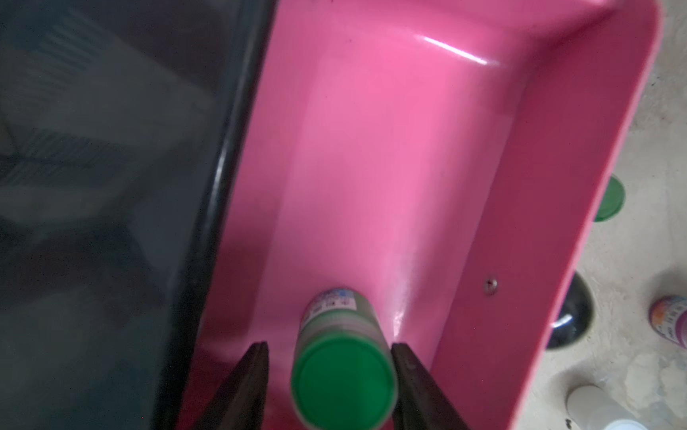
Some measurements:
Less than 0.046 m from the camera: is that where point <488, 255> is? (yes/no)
no
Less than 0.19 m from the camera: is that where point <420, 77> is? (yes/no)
yes
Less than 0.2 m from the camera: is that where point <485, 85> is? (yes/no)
yes
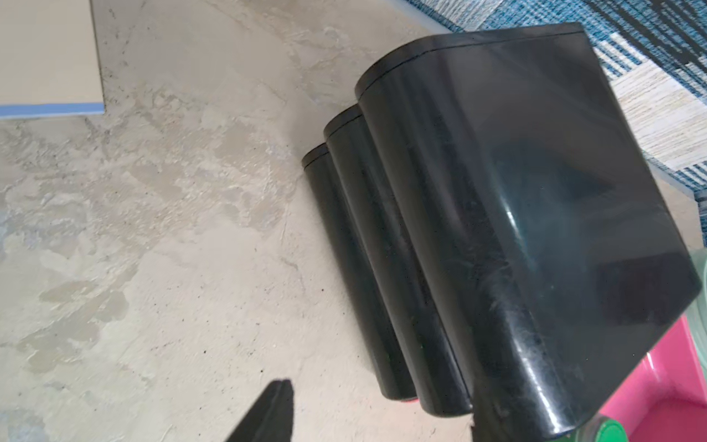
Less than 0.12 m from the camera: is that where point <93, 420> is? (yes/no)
no
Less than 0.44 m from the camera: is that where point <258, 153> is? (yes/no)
yes
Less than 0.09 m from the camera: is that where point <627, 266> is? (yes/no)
no
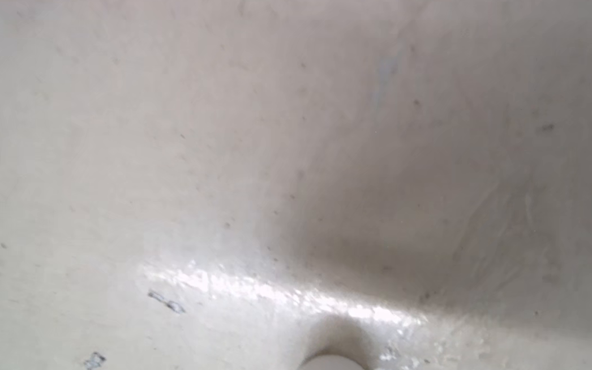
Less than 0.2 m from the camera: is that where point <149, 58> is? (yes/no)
yes
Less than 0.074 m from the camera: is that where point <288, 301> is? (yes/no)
no
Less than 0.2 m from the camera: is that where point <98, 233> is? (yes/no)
yes
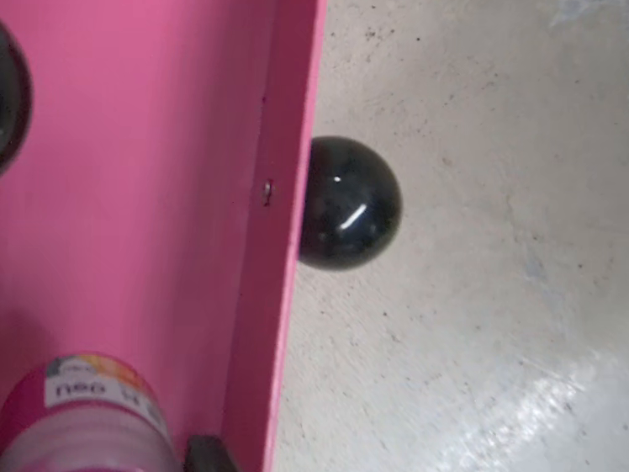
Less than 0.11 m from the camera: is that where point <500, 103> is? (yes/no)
no
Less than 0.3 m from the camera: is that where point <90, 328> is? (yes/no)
yes
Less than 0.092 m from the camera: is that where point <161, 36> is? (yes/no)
no
